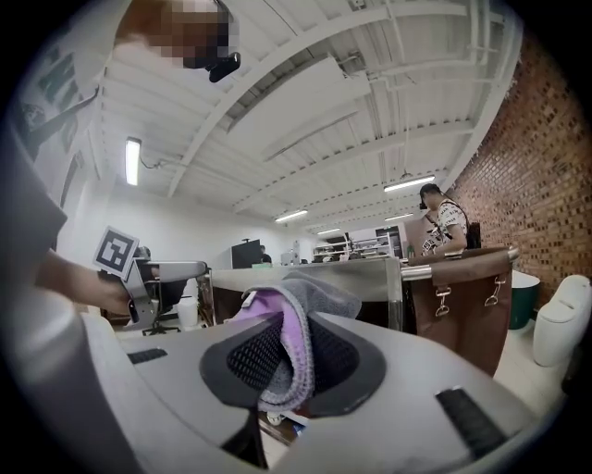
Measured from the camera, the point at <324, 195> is 4.0 meters away.
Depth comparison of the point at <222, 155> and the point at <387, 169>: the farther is the point at <387, 169>.
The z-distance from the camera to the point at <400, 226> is 4.1 meters.
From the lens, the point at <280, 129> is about 1.4 meters away.
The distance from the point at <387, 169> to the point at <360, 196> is 1.2 meters.
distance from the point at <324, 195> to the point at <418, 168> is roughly 2.7 meters
